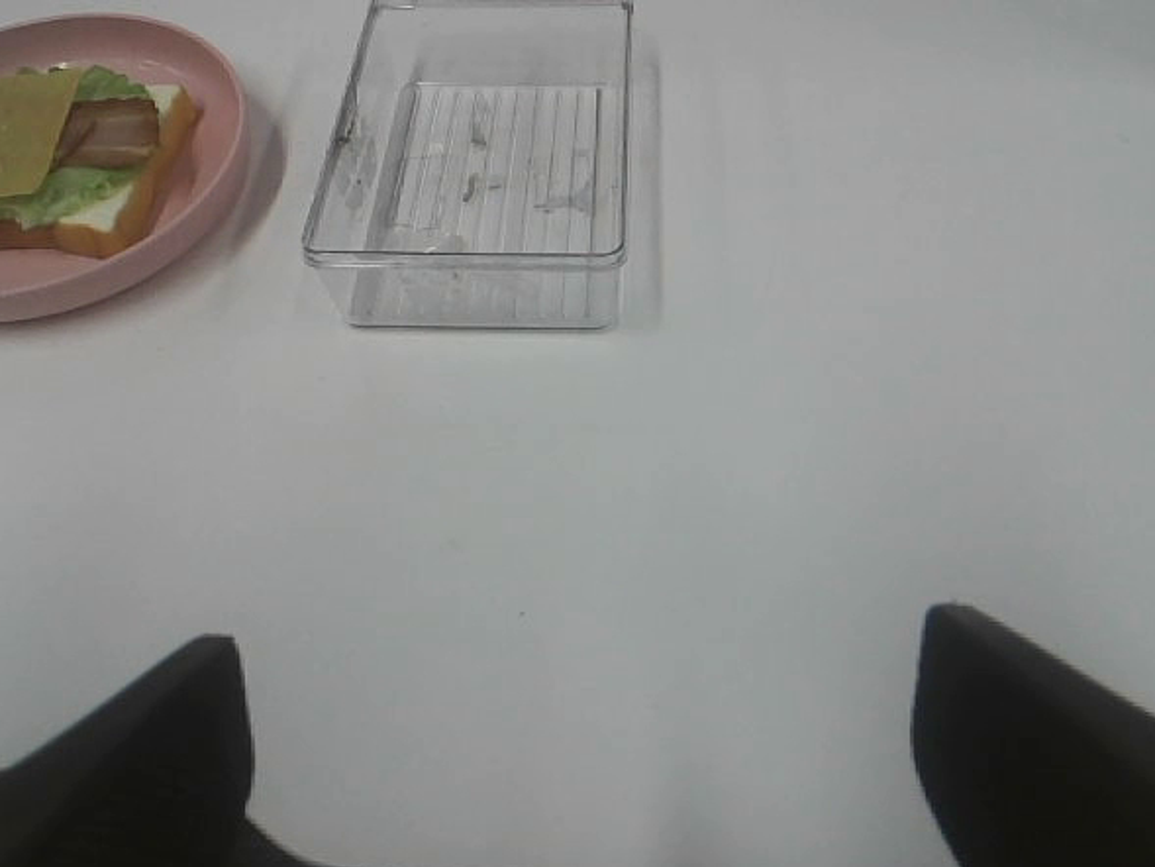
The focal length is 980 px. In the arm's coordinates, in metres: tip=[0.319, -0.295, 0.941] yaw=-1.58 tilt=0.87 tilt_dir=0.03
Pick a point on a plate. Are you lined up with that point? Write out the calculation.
Plate: at (18, 283)
Spot straight below the gripper: (576, 864)
Error right in the picture ≈ -0.250 m
Error up in the picture ≈ 0.246 m
Picture right, in the arm's axes = (cos(yaw), sin(yaw)) = (cos(-1.58), sin(-1.58)) = (-0.009, -1.000)
Picture up, in the arm's axes = (-sin(yaw), cos(yaw)) = (1.000, -0.009)
Move = error right × picture right + error up × picture up = -0.250 × (-0.009, -1.000) + 0.246 × (1.000, -0.009) = (0.248, 0.248) m
Goal = tip + move = (0.319, -0.295) + (0.248, 0.248) = (0.567, -0.047) m
Length of the move = √(0.248² + 0.248²) = 0.351 m
Lined up (within 0.02 m)? 0.351 ≥ 0.02, so no
